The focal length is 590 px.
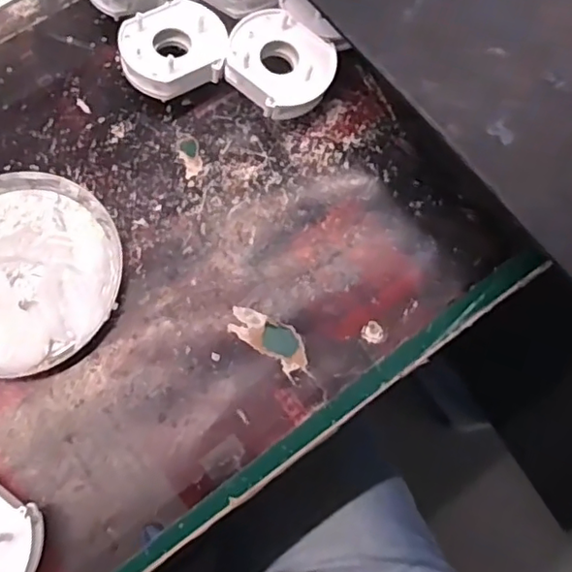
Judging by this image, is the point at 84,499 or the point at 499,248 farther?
the point at 499,248

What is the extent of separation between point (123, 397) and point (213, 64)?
0.717 ft

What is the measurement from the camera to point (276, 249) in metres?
0.373

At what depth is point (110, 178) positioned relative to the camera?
0.377 meters

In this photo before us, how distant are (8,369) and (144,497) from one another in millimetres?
107

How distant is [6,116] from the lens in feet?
1.264

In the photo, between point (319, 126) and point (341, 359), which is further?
point (319, 126)

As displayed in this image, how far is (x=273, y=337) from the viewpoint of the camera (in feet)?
1.170

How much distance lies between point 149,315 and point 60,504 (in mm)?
116

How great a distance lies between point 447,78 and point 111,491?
1.018 ft

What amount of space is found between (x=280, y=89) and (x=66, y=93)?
6.05 inches

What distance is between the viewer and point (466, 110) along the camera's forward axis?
1.156 feet

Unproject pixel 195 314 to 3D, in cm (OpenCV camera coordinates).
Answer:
(-5.6, 1.7, 35.6)

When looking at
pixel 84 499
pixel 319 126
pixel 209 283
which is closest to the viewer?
pixel 84 499

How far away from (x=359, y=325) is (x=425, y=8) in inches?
8.00

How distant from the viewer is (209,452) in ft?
1.104

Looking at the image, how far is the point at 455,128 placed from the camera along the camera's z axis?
0.347 m

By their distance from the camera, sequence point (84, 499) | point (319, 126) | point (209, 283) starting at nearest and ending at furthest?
1. point (84, 499)
2. point (209, 283)
3. point (319, 126)

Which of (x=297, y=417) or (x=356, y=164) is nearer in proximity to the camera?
(x=297, y=417)

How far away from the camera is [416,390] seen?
98.1 centimetres

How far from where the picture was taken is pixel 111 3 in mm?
384

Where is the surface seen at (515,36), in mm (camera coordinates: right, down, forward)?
(140, -155, 372)

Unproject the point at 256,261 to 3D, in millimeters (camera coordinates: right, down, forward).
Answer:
(-20, -16, 369)
